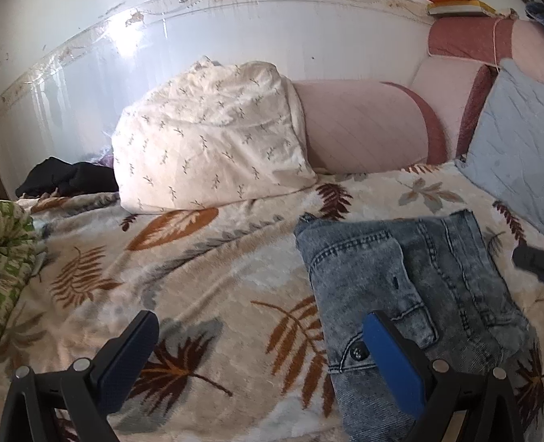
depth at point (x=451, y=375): 2.1 in
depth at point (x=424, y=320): 5.7 in
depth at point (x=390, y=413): 3.9 in
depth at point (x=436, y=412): 1.6 in
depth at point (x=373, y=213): 14.6 in
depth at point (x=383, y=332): 3.4 in
